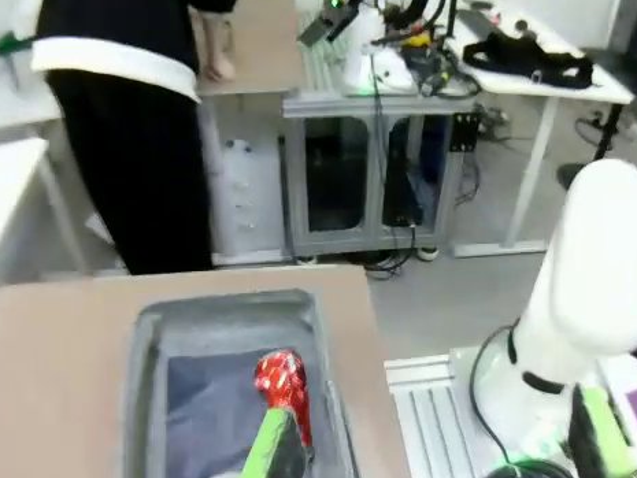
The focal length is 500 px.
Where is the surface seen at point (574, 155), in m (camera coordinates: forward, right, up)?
(2.576, 1.463, 0.506)

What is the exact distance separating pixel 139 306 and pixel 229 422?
23.5 centimetres

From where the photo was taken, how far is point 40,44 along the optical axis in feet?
2.862

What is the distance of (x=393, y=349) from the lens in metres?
1.623

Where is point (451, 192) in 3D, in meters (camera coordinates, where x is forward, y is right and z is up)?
(1.726, 0.472, 0.171)

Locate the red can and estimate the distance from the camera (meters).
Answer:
(281,378), 0.524 meters

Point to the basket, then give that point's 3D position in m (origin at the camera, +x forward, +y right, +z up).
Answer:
[229, 311], at (0.594, -0.109, -0.087)

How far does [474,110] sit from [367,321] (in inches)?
43.20

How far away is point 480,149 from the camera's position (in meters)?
2.559

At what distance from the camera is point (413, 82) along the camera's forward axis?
1504 millimetres

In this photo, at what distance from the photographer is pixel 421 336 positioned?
1666 mm

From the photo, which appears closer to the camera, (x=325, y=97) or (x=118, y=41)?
(x=118, y=41)

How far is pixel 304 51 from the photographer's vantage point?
176.7 cm

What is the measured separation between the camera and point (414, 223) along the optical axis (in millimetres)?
1844

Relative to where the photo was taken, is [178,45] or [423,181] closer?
[178,45]

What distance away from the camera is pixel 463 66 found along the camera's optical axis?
1.578m

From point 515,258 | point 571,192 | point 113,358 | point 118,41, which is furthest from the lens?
point 515,258

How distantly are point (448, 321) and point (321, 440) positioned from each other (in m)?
1.289

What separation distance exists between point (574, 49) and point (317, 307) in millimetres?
1767
